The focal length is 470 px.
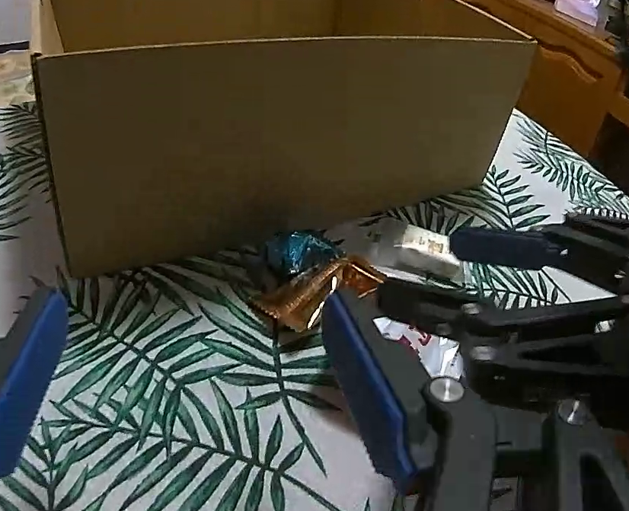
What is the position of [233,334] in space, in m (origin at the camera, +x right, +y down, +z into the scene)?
(-0.037, 0.037, 0.215)

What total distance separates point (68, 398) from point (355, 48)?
0.640 ft

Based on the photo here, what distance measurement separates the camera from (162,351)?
0.654 ft

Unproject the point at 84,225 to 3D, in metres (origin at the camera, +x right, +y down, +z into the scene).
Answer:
(-0.102, -0.011, 0.192)

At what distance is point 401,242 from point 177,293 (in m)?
0.128

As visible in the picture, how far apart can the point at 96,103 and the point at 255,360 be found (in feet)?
0.425

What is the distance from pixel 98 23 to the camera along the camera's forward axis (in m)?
0.318

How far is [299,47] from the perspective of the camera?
0.584 ft

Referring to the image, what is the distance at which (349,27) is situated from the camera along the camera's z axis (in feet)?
1.390

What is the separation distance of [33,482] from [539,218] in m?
0.362

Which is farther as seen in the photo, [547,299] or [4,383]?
[547,299]

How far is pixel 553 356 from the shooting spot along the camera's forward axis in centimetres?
13.2

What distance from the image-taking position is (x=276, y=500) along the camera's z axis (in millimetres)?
165

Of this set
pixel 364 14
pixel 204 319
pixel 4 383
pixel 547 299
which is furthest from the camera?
pixel 364 14

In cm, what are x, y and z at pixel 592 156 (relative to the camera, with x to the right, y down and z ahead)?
(91.1, -25.8, 128.6)

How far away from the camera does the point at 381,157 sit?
0.855 feet

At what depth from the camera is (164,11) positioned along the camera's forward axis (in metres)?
0.341

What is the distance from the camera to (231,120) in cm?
18.9

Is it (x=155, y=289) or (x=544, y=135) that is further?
(x=544, y=135)

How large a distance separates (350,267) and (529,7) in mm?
1458

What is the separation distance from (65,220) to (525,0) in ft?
5.345

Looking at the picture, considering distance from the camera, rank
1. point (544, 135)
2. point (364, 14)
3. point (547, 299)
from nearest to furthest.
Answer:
point (547, 299) → point (364, 14) → point (544, 135)

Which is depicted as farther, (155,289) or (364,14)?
(364,14)
